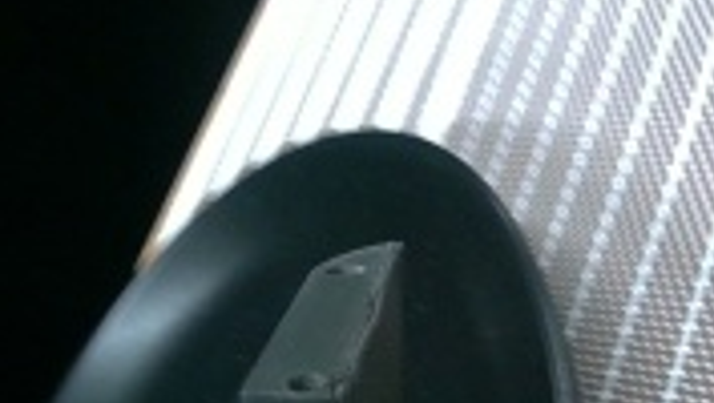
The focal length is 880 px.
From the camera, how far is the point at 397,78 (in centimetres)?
25.3

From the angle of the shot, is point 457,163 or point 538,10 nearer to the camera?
point 457,163

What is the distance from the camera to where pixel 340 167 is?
0.206 meters

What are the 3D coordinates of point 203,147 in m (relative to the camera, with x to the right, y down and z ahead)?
(-0.056, -0.020, 0.349)

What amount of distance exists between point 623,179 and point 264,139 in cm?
16.5

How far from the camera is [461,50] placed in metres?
0.232

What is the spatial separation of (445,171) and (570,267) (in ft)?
0.101

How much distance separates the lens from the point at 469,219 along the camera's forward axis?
167 millimetres

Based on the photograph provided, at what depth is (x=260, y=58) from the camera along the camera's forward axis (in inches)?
13.66

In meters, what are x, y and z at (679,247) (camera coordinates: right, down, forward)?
(0.055, 0.008, 0.144)

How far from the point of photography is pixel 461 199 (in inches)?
6.61

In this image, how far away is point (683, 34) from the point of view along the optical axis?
16.9cm

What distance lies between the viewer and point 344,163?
0.205 metres

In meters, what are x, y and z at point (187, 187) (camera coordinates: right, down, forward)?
(-0.061, -0.005, 0.345)

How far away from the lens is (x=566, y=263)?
164mm

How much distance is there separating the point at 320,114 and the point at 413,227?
0.099 meters

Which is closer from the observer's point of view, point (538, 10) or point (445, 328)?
point (445, 328)

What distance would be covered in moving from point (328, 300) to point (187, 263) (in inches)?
6.44

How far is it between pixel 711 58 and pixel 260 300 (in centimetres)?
12.7

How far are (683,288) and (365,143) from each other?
8.3 centimetres
